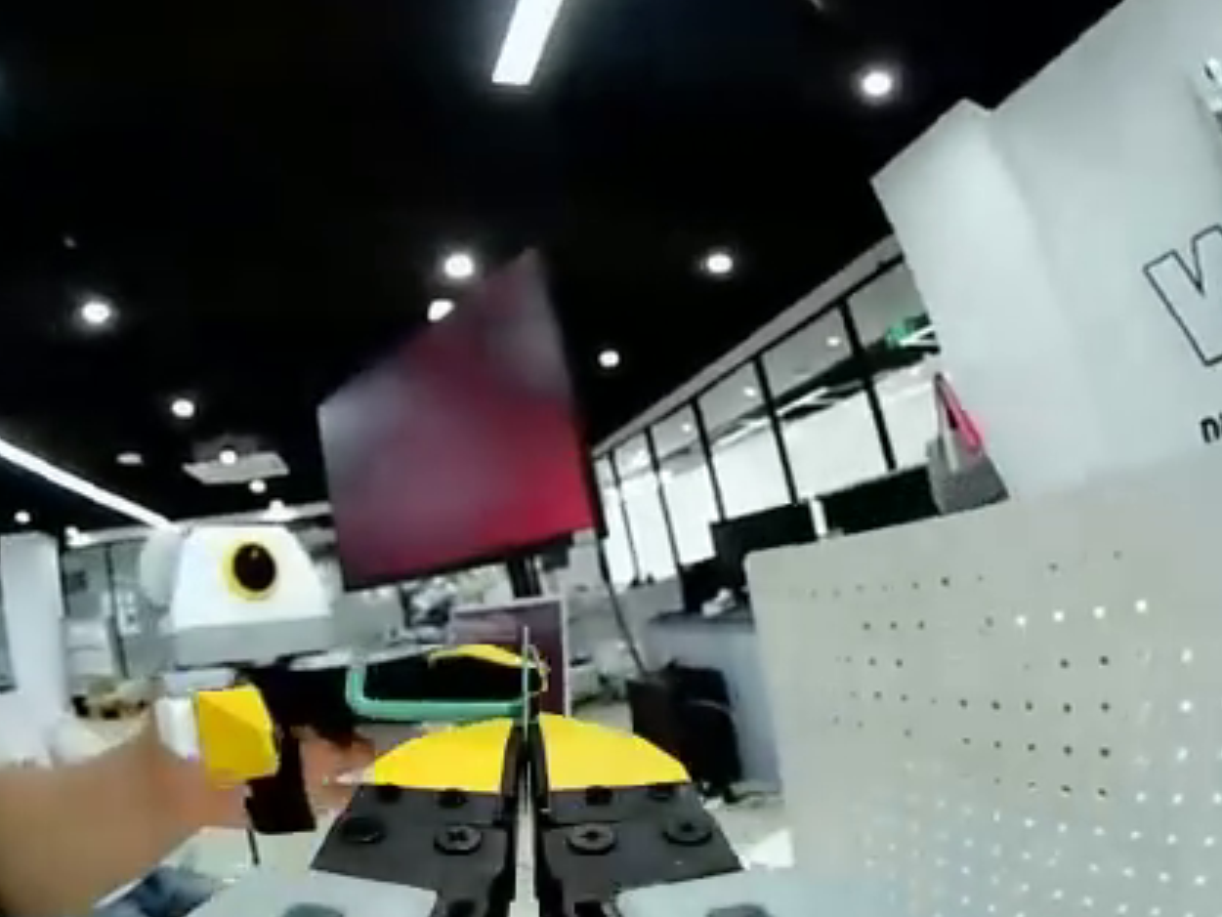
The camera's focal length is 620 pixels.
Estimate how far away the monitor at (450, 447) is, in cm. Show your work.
Actual span ≈ 33.3 cm
Opposite edges: (423, 331), (476, 560)
Span in the image = sqrt((476 - 423)^2 + (560 - 331)^2) = 235 px
Distance from the camera = focal length * actual span / span in the image = 620 * 33.3 / 235 = 87.9 cm
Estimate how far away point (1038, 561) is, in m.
0.228
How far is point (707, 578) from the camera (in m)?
2.830
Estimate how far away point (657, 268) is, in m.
4.010
